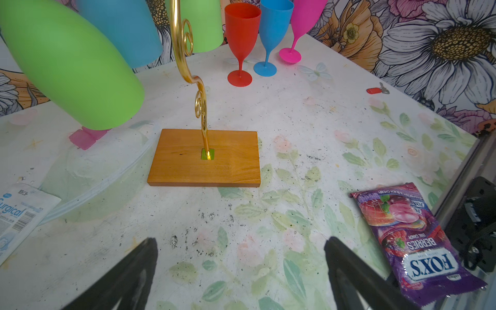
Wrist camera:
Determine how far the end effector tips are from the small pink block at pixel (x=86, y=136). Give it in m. 0.445 m away.
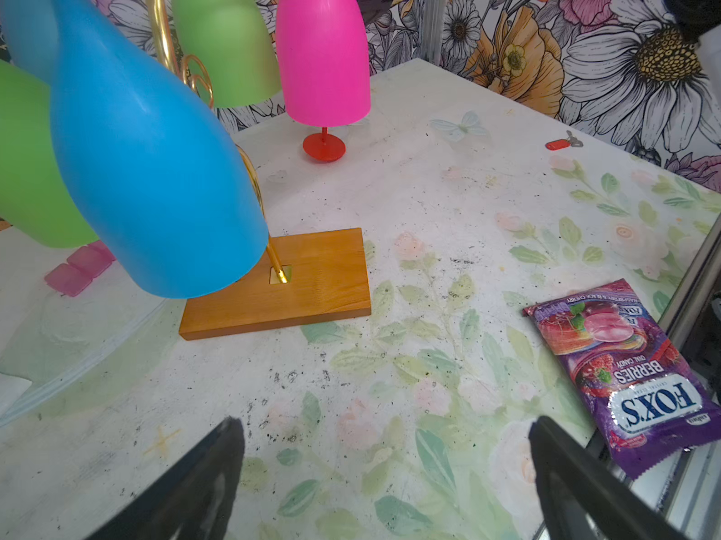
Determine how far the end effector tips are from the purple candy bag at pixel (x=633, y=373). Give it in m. 0.322 m away.
